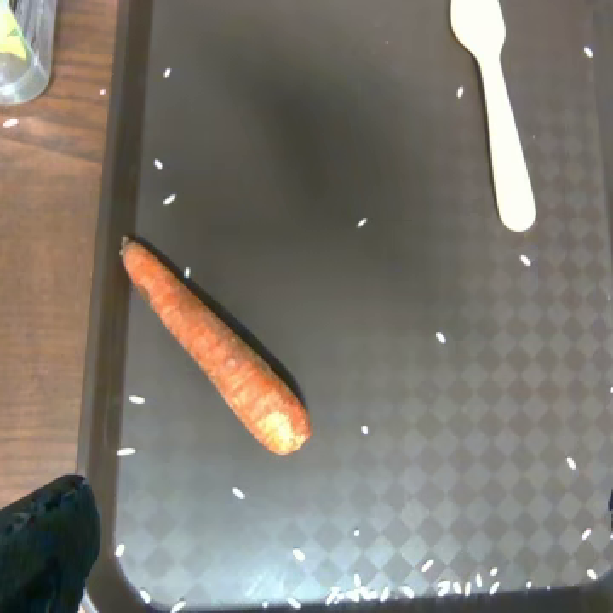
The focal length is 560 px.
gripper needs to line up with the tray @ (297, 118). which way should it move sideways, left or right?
left

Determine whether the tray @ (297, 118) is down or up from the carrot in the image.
up

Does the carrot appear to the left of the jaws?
Yep

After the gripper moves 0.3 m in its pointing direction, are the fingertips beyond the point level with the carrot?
Yep

